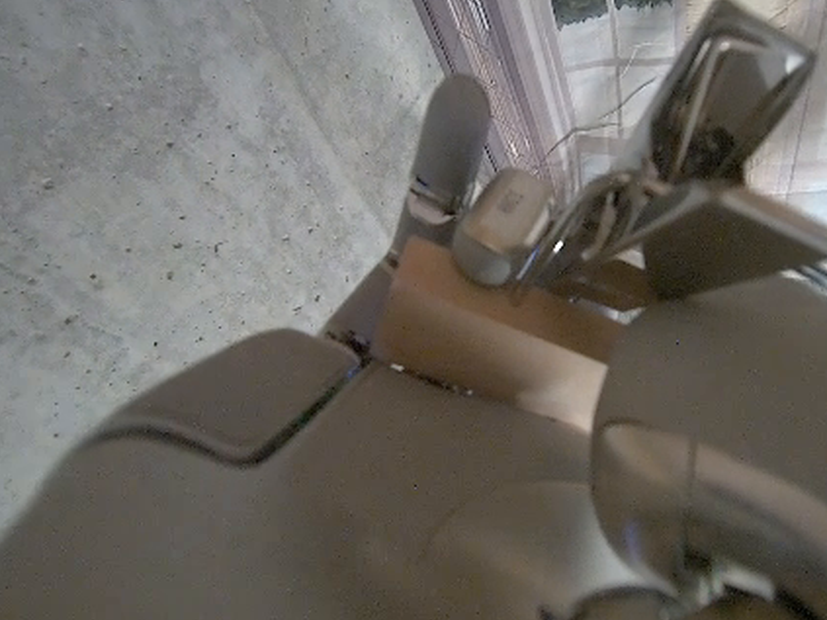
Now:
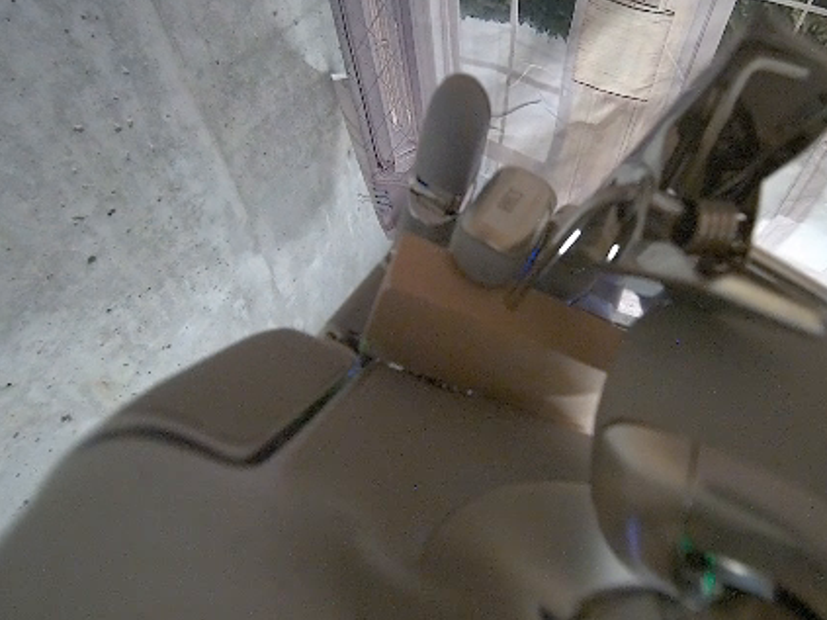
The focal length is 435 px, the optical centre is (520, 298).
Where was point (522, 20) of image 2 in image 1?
[620, 4]
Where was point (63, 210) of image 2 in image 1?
[286, 305]
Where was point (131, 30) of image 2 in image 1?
[306, 149]
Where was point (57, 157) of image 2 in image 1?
[276, 265]
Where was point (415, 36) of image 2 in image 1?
[518, 65]
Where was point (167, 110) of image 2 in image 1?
[339, 205]
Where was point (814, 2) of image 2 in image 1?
out of view
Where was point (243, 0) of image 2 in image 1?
[376, 95]
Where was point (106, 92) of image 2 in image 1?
[298, 204]
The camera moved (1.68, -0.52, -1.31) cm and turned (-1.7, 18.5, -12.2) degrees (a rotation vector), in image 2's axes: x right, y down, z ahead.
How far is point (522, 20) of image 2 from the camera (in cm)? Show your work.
In image 1: (620, 4)
Lens distortion: small, but non-square pixels can throw off triangulation
Depth by eye ≈ 61.8 cm
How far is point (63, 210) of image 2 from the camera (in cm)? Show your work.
In image 1: (286, 305)
Lens distortion: small
Corrected for the turn = (286, 305) rotated by (1.7, -18.5, 12.2) degrees = (65, 210)
Parallax in x = 65 - 63 = 2 px, too small to triangulate
Depth by eye ≈ 47.5 cm
